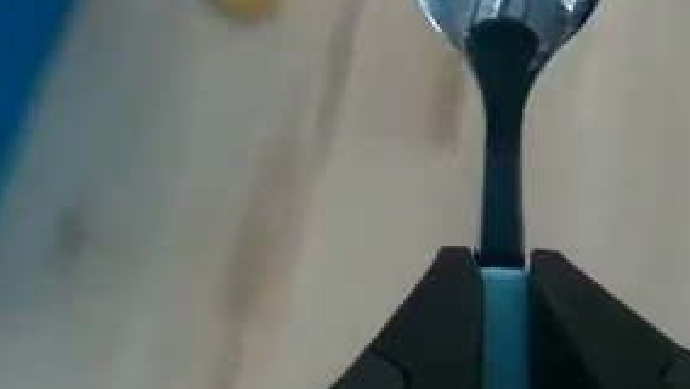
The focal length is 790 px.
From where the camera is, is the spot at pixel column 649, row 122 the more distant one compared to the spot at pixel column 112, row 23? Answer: no
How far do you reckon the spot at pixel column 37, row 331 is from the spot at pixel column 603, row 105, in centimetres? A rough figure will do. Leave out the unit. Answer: 20
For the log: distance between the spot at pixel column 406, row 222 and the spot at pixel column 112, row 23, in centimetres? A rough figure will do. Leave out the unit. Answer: 15
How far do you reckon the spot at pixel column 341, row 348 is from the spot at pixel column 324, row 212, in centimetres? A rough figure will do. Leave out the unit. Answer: 4
